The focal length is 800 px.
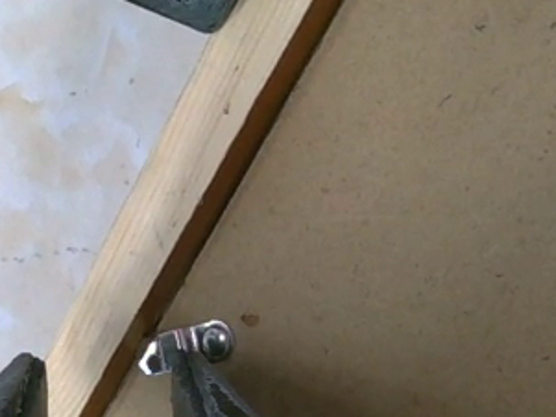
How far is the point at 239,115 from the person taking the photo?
139mm

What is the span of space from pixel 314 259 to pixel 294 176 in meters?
0.015

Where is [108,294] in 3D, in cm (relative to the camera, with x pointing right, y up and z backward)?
(-3.4, -1.7, -15.7)

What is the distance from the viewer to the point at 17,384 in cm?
11.6

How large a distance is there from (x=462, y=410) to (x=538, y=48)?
53 millimetres

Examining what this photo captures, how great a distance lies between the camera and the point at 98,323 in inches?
6.21

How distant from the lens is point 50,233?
18.8 centimetres

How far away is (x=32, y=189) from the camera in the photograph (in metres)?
0.192

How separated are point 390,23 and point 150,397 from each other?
0.083 metres

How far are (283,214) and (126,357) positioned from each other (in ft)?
0.147

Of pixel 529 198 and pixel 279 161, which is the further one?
pixel 279 161

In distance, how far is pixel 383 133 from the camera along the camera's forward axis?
0.133m

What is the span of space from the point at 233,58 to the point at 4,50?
87 millimetres

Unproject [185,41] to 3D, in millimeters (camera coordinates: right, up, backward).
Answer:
(-20, 35, -168)

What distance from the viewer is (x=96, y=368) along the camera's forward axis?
0.517ft

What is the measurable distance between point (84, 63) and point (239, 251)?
6.7 centimetres

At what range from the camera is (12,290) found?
0.196 metres

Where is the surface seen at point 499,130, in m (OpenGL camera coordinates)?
(0.031, 0.011, -0.124)

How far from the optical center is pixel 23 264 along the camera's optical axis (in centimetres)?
19.4
